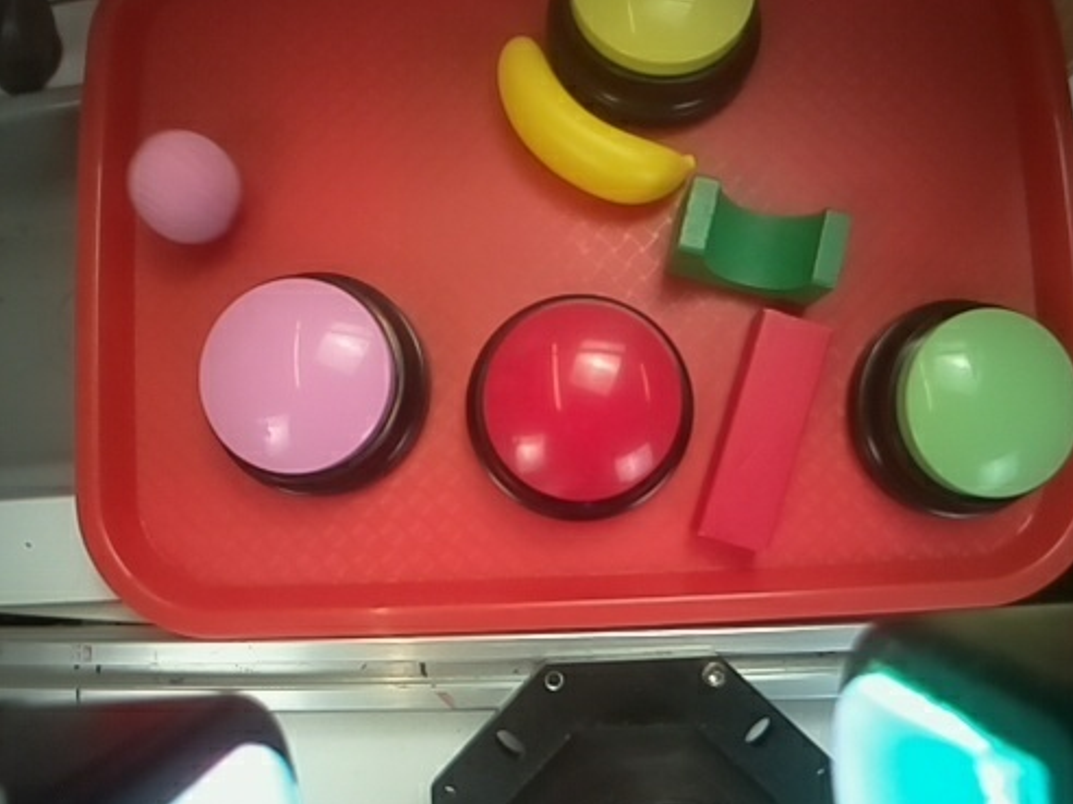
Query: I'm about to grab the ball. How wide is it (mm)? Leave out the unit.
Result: 44
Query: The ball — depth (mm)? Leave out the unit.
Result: 263
